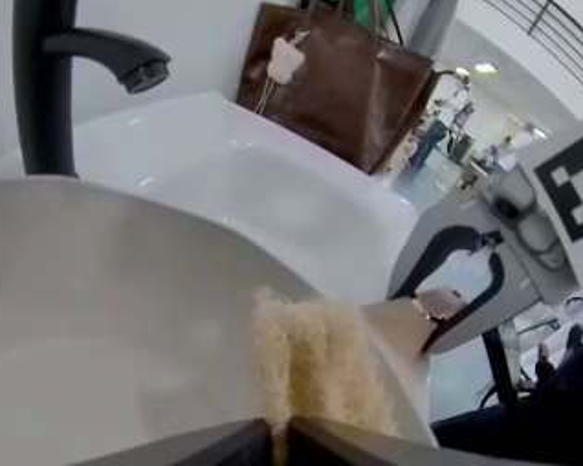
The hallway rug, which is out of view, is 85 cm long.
Distance of the spot at pixel <483, 68> from the lens in mm? Digits only. -> 3071
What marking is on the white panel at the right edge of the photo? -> It has a black-and-white blocky square pattern, like a printed marker.
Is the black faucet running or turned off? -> The faucet appears to be off, with no water coming from it.
Distance of the brown bag at <329, 77> from the lens in mm? Digits only. -> 519
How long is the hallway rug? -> 85 cm
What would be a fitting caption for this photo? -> A gripper holds a scrubbing pad over a white basin with a black faucet.
